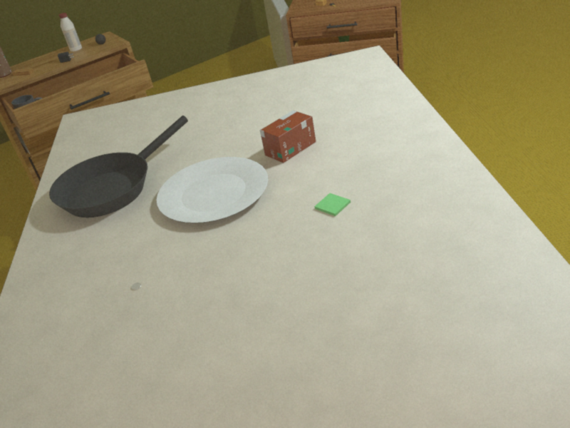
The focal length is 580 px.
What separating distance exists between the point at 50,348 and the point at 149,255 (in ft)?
0.867

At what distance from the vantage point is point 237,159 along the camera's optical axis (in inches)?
55.96

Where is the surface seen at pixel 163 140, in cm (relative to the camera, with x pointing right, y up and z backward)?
(-31.3, 19.0, -149.5)

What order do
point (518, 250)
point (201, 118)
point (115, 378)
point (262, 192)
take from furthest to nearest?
1. point (201, 118)
2. point (262, 192)
3. point (518, 250)
4. point (115, 378)

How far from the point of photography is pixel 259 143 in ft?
4.922

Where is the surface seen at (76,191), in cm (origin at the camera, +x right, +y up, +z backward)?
(-52.0, 5.6, -144.8)

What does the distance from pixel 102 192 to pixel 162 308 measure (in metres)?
0.478

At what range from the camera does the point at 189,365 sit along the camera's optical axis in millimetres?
948

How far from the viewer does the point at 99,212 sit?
133.3 centimetres

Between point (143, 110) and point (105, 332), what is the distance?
92.3 cm

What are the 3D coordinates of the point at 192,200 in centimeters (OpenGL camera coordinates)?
(-21.2, 3.2, -133.2)

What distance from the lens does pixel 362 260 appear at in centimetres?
108.2

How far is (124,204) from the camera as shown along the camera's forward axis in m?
1.353

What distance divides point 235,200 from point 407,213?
384mm

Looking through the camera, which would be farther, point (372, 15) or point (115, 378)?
point (372, 15)

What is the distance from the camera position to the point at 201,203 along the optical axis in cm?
131.4

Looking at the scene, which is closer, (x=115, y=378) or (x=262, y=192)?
(x=115, y=378)

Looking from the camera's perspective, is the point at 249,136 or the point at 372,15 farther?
the point at 372,15

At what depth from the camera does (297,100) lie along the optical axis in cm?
166.4

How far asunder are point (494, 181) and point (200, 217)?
62.5 centimetres

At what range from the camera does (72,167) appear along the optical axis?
57.72 inches

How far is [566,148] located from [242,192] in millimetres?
1770

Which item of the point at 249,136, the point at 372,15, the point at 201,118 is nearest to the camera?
the point at 249,136
